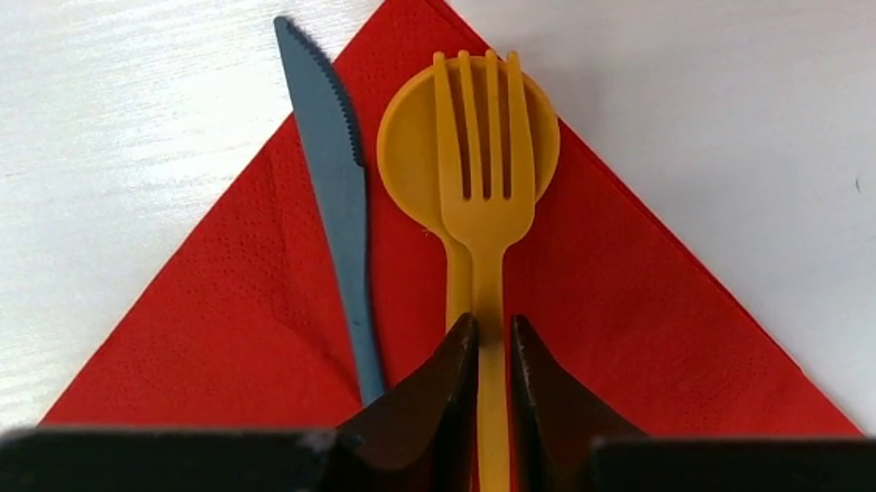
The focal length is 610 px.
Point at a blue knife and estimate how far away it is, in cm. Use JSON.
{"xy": [320, 101], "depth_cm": 14.3}
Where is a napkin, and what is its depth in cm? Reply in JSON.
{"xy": [234, 340], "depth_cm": 16.0}
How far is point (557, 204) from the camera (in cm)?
15.5
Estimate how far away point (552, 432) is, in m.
0.079
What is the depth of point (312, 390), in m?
0.167
